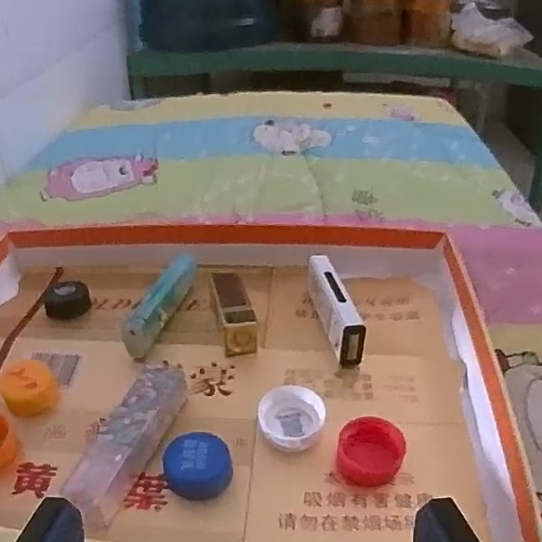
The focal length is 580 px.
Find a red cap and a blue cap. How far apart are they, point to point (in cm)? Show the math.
Red cap: pixel (368, 450), depth ≈ 25.1 cm
Blue cap: pixel (198, 463), depth ≈ 23.8 cm
Difference in the image plane ≈ 7.5 cm
Depth difference = 25.1 - 23.8 = 1.3 cm
Total distance = √(difference in the image plane² + depth difference²) = √(7.5² + 1.3²) = 7.6 cm
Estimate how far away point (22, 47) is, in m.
0.549
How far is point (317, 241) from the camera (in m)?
0.357
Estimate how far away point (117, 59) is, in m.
0.867
